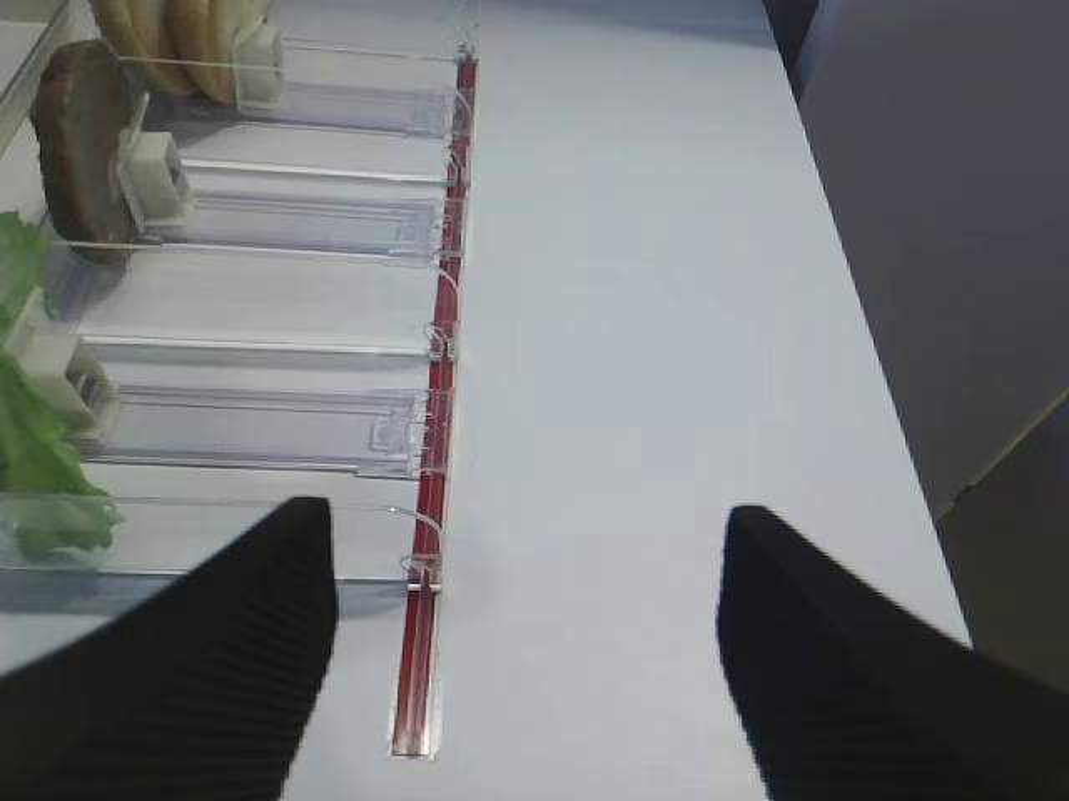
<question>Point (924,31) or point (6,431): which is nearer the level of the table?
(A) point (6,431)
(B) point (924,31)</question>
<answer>B</answer>
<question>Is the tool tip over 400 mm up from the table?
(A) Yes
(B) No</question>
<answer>B</answer>
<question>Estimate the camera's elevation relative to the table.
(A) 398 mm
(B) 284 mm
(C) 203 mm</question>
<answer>B</answer>
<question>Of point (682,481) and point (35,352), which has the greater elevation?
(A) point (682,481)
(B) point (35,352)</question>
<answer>B</answer>
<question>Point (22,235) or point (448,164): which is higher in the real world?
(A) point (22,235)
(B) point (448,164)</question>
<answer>A</answer>
